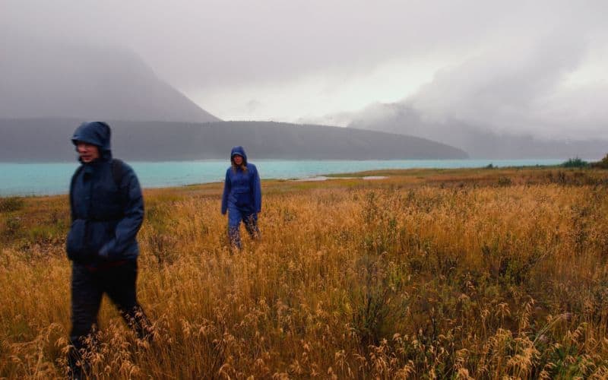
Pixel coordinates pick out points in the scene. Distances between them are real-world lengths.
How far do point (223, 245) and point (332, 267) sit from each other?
2.98 meters

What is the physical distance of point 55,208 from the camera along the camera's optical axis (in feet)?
56.7

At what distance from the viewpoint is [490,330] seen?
296 centimetres

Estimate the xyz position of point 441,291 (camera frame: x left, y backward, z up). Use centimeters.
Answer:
(-195, -401, -144)

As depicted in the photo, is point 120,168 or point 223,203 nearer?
point 120,168

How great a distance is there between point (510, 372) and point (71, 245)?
421 cm

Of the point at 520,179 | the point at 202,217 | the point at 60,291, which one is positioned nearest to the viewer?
the point at 60,291

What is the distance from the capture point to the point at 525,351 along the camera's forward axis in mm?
2027

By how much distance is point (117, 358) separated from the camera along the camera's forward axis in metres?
2.58

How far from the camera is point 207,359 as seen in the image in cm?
277

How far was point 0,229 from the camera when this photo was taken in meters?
11.3

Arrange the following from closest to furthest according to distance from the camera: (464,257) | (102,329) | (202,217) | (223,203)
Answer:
(102,329)
(464,257)
(223,203)
(202,217)

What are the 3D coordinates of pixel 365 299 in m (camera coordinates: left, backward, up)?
(-0.74, -3.44, -1.32)

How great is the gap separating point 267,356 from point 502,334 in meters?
2.05

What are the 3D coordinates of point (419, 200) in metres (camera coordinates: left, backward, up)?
(-4.84, -11.80, -0.43)

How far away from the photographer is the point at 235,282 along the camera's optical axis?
158 inches

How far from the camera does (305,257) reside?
5.00 m

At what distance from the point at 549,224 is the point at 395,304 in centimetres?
528

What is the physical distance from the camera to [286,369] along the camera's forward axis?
8.43 ft

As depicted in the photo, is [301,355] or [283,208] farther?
[283,208]

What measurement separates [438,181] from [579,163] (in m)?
30.7

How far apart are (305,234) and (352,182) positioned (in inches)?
1065
